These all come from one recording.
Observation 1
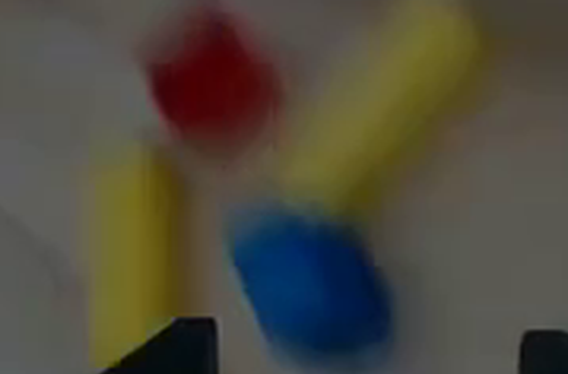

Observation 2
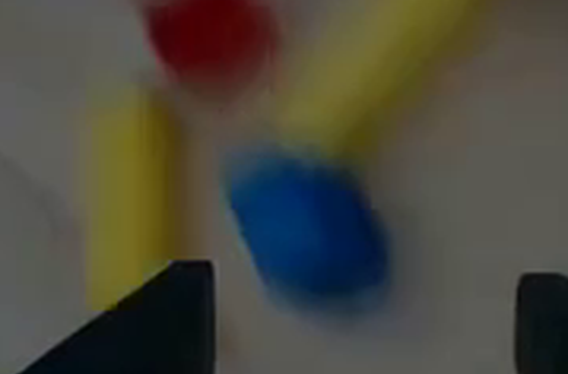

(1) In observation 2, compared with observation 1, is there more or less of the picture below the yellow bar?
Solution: More
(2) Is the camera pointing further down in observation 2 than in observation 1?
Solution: Yes
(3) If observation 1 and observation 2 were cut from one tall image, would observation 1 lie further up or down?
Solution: Up
